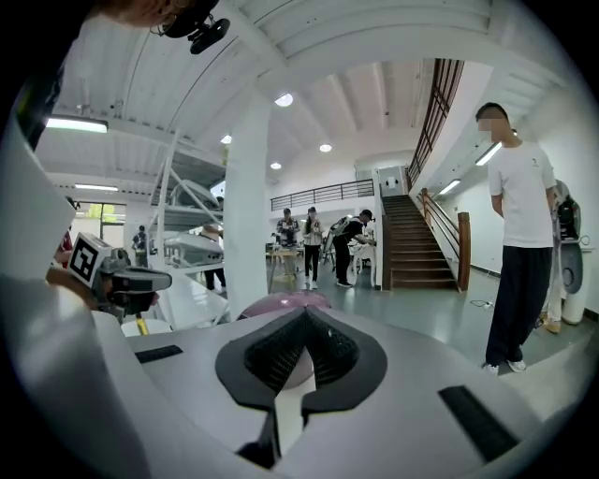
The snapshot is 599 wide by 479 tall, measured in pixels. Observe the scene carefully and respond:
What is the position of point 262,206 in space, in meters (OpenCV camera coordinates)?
(-0.353, -0.258, 1.094)

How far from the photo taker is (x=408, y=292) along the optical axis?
6.444 ft

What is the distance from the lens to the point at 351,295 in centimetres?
221.4

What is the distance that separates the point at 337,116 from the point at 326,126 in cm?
74.5

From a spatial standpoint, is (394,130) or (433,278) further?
(394,130)

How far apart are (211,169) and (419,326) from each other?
2.591 m

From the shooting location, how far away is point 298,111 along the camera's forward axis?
4.490 m

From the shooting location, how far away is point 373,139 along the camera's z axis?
5.432 m

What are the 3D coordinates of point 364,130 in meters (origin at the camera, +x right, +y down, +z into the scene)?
(2.771, -5.147, 5.498)

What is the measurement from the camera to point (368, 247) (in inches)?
99.00

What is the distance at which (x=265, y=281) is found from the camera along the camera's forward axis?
109.6cm

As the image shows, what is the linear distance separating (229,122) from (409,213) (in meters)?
5.071

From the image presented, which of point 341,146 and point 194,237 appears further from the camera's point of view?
point 341,146

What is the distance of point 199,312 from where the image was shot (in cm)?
94.8

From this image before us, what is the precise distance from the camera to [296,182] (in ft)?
23.960

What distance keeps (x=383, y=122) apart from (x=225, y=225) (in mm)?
7392

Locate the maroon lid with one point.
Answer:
[274,303]

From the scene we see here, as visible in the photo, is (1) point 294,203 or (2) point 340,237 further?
(1) point 294,203
